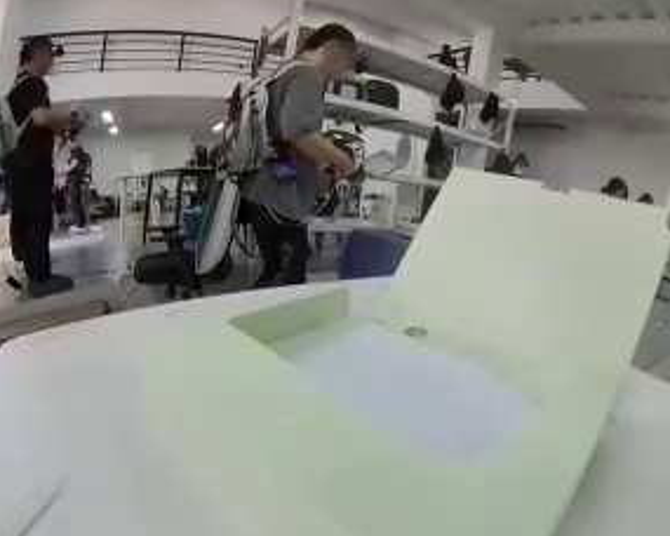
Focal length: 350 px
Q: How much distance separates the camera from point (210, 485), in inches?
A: About 7.7 in.
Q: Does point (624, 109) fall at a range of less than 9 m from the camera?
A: Yep.
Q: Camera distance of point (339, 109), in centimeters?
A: About 248.1 cm.
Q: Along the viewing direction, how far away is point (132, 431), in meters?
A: About 0.253 m.
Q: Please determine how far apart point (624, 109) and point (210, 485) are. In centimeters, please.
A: About 624.1 cm.
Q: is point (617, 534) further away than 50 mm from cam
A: Yep.
